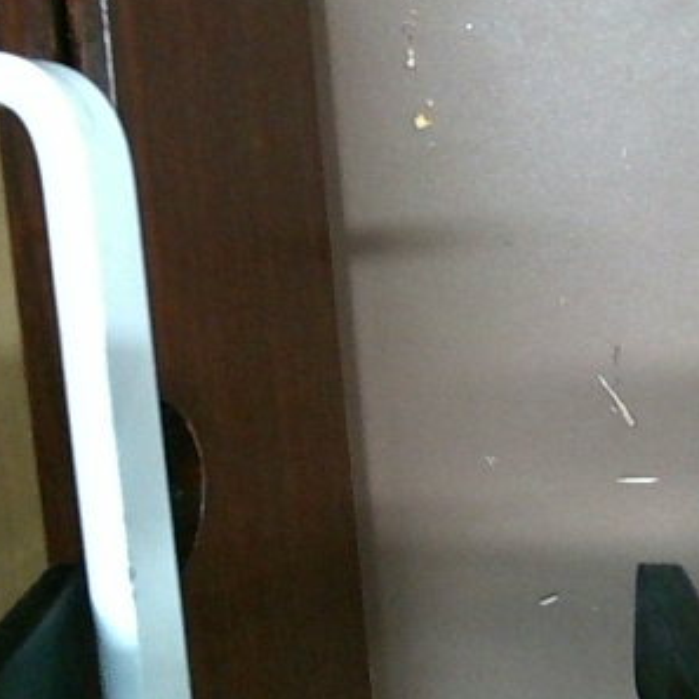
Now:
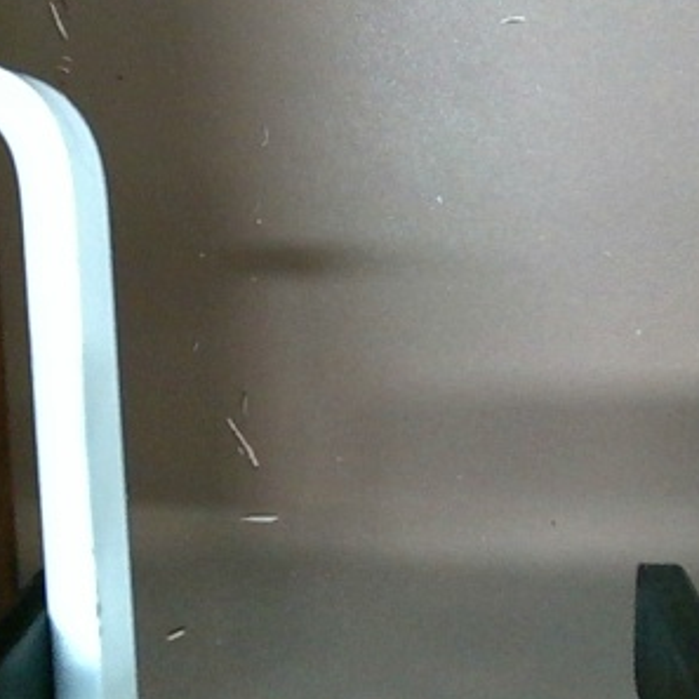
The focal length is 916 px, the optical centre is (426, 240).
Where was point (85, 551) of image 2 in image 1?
moved
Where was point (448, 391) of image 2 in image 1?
out of view
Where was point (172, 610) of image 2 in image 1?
[545, 576]
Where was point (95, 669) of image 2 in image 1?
moved
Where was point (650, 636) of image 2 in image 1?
on the gripper
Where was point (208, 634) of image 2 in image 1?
[583, 601]
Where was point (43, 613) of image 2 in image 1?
on the gripper
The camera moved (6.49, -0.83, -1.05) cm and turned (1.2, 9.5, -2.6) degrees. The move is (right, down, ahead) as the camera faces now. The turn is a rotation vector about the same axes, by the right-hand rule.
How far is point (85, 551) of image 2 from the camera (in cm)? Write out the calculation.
Match in image 1: it moved, so can't triangulate
Estimated depth ≈ 12.8 cm
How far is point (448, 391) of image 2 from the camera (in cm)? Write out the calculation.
Match in image 1: out of view, so can't triangulate
Estimated depth ≈ 26.9 cm
